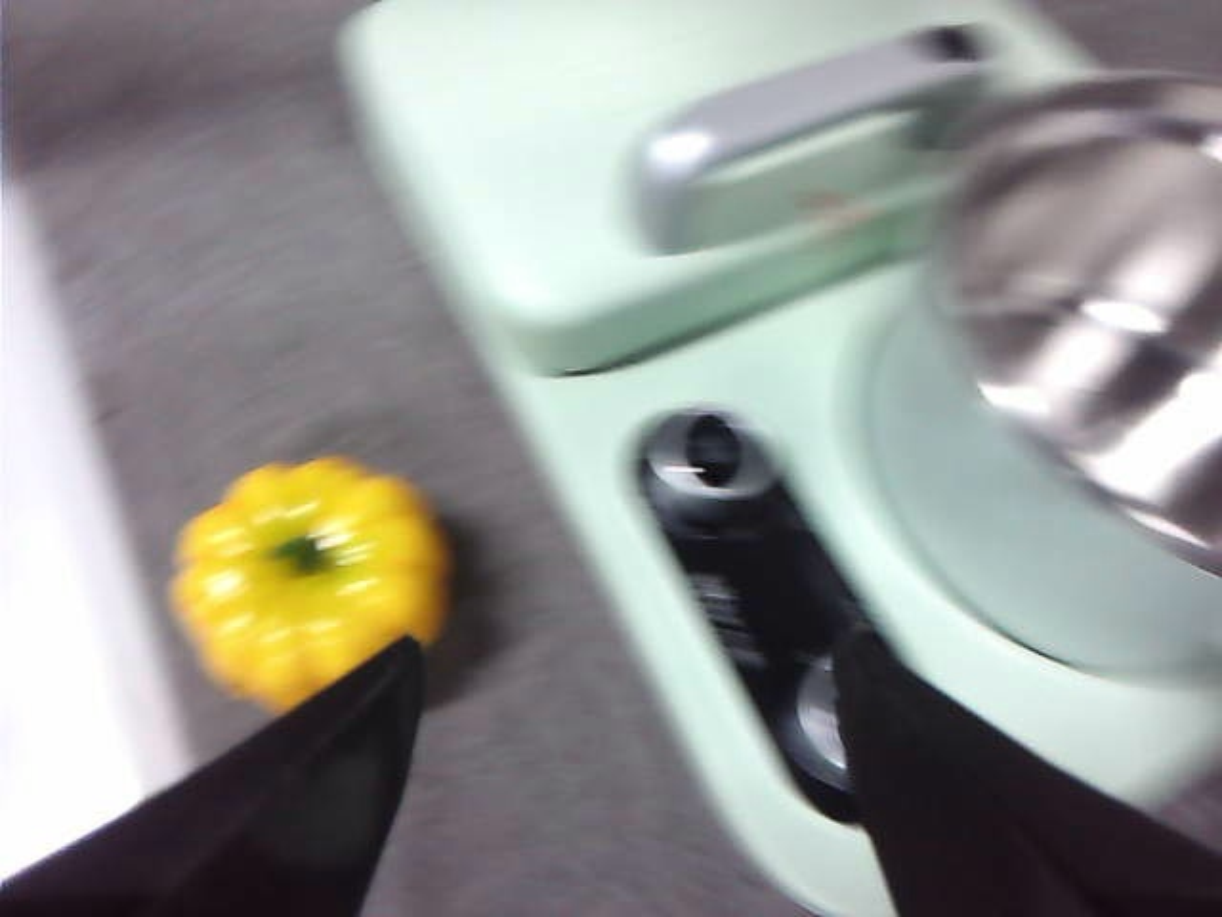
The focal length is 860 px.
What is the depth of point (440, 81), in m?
0.306
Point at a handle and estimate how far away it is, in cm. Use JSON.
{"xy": [930, 71], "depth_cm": 26.9}
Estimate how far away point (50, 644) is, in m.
0.296
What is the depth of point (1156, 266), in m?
0.263
